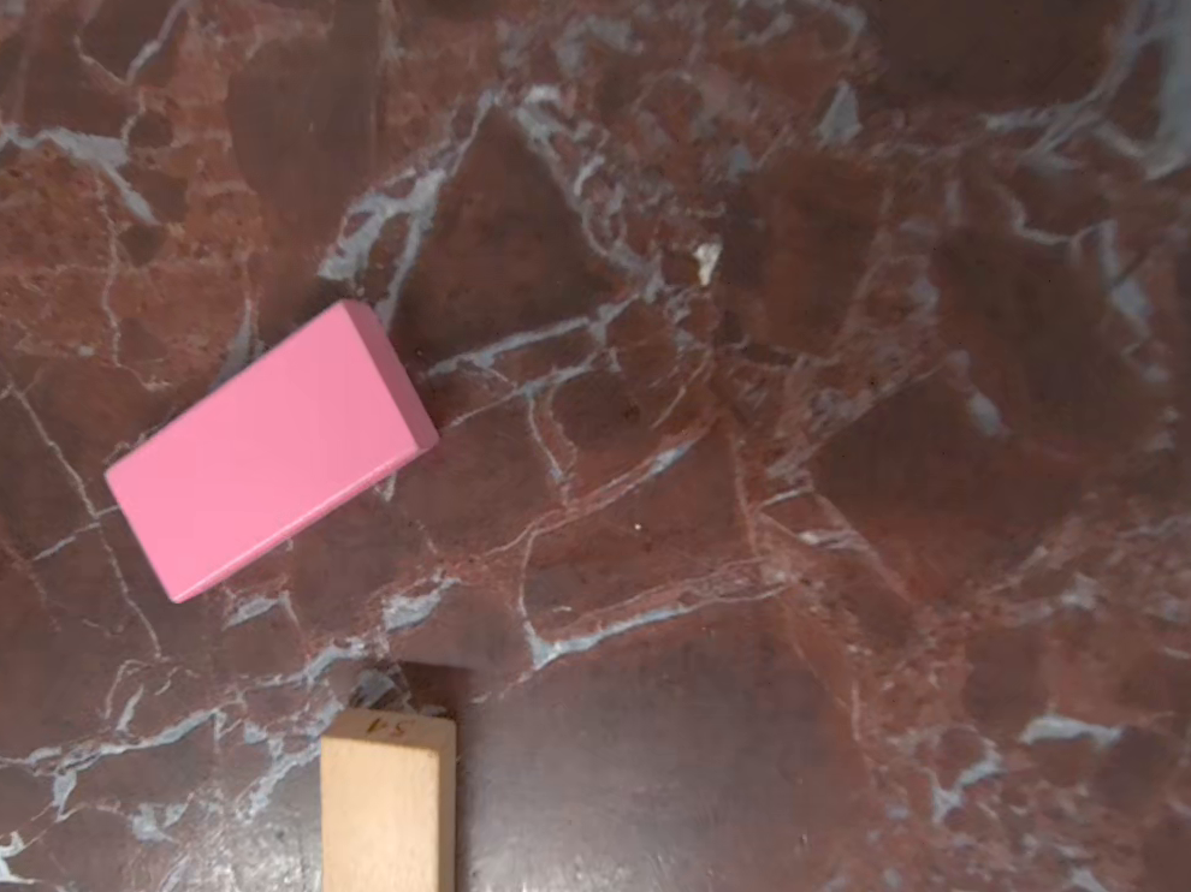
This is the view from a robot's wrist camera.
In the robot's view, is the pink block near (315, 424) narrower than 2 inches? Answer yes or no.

yes

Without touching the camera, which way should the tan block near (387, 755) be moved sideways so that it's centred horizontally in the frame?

right

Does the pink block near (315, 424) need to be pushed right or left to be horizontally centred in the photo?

right

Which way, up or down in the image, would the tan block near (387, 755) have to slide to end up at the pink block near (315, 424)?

up

